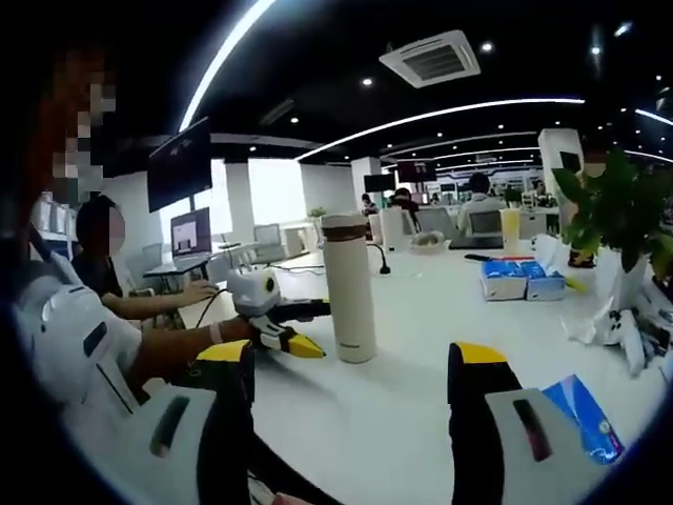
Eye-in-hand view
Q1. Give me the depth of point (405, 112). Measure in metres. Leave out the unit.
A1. 3.838

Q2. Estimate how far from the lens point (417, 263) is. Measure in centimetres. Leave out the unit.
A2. 80.4

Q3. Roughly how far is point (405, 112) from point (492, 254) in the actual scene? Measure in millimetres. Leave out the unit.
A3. 4178

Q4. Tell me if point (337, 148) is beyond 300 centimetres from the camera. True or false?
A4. true

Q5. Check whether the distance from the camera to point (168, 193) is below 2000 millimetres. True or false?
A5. true

